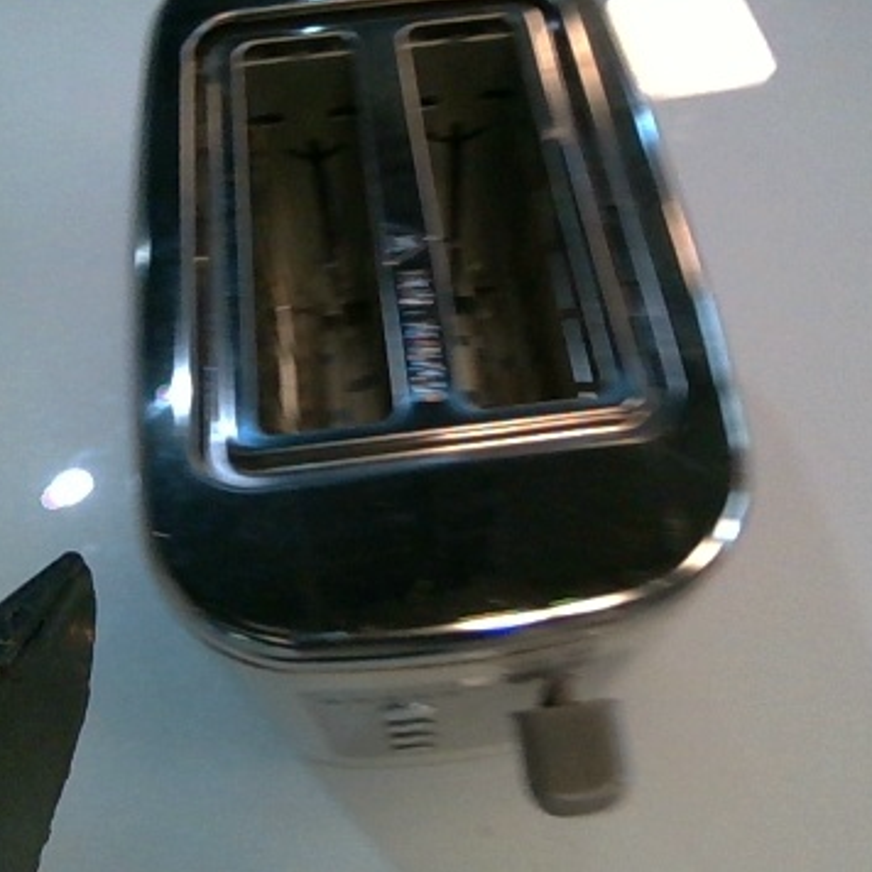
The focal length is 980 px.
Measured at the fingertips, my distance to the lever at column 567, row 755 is 16.9 centimetres.
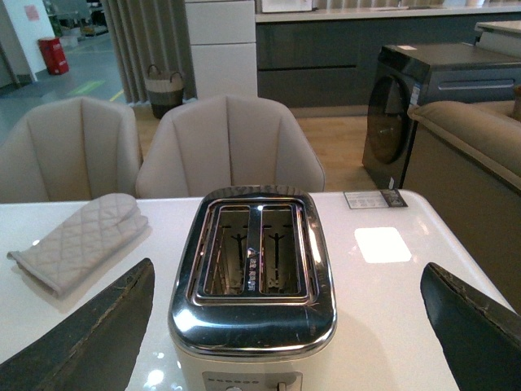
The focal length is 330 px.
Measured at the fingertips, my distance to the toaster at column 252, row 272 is 22.7 centimetres.
